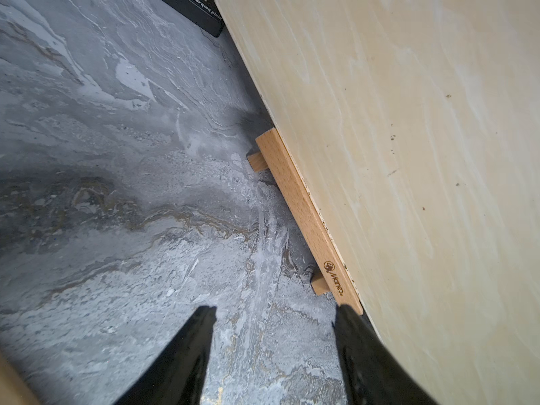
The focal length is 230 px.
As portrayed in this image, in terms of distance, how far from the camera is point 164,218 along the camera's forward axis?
0.189 metres

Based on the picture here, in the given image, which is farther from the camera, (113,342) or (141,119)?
(141,119)

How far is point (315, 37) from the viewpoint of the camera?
0.554 feet

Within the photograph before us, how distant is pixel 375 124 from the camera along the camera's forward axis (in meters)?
0.171

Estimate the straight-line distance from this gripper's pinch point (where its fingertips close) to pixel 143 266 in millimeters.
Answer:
124

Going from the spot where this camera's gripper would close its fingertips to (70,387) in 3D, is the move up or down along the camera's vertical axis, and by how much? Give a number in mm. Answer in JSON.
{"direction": "down", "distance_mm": 57}

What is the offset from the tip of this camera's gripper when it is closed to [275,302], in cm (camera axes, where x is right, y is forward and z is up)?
(0.3, 14.2, -5.1)

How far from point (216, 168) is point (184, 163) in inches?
1.20

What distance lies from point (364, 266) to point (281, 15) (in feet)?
0.717

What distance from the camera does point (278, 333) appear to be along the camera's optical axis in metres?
0.235

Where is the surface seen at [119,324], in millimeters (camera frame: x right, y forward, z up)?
(-102, 161, -77)

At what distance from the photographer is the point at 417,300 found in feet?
0.696

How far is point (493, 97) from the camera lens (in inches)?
5.35

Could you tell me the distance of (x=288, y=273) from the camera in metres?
0.255

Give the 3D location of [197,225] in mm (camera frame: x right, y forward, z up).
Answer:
(-64, 204, -18)

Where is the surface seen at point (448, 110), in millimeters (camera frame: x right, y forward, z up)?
(122, 149, 59)

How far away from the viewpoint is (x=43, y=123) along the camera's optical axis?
154 mm

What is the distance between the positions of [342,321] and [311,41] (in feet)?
0.594

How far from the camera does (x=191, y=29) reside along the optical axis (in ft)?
0.762

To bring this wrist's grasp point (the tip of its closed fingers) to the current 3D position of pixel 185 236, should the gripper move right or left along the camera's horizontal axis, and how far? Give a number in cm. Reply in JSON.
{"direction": "left", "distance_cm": 7.4}

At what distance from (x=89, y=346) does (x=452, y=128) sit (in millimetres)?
274

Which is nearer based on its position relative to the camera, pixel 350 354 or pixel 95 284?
pixel 350 354

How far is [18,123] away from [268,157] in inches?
6.72

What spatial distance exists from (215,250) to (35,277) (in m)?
0.113

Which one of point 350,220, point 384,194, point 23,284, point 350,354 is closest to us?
point 350,354

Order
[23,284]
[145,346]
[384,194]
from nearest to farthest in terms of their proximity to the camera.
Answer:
[23,284]
[145,346]
[384,194]

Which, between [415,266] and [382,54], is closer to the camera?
[382,54]
